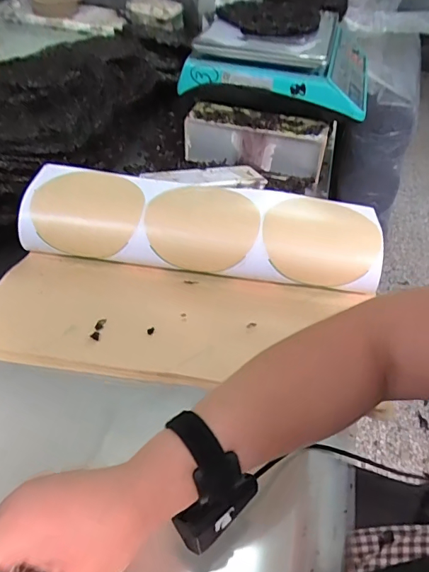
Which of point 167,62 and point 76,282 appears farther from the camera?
point 167,62

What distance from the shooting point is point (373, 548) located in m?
0.403

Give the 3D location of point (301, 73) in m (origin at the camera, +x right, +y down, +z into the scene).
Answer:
(0.145, -0.355, 0.743)

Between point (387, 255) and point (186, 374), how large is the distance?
51.65 inches

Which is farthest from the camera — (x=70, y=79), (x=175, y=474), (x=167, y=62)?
(x=167, y=62)

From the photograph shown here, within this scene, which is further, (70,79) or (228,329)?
(70,79)

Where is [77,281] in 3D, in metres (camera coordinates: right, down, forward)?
(-0.181, -0.006, 0.589)

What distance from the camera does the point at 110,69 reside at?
2.771ft

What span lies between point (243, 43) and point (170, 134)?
24.6cm

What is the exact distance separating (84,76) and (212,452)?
71.0 centimetres

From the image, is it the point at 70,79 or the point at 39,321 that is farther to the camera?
the point at 70,79

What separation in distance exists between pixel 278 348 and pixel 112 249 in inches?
13.17

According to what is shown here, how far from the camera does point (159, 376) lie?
0.493 m

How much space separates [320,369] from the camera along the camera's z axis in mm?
342

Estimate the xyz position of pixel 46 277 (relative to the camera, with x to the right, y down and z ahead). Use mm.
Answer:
(-224, -12, 595)

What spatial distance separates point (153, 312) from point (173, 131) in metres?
0.530

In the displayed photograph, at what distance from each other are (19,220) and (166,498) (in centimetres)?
44.8

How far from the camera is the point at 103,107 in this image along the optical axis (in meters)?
0.816

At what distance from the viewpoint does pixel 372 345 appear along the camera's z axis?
1.085 feet

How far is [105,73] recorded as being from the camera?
2.718 ft

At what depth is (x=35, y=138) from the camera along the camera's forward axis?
0.646 meters

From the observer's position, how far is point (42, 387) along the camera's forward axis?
0.489m

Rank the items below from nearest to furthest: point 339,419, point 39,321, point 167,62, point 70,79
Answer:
point 339,419, point 39,321, point 70,79, point 167,62
